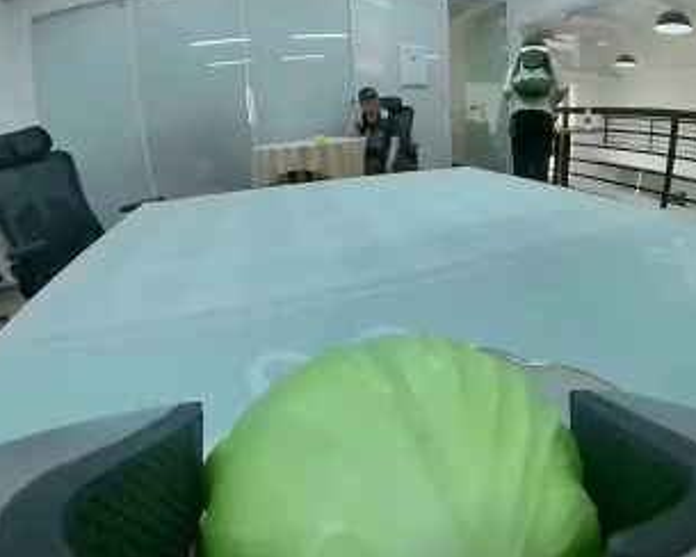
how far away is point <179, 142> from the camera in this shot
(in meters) About 2.851 m
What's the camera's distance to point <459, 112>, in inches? About 145.3 in
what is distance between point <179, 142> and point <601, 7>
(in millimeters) About 4205 mm
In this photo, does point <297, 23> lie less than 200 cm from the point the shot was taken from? No
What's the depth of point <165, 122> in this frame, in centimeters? About 274.2 cm
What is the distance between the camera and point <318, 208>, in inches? About 21.2 in
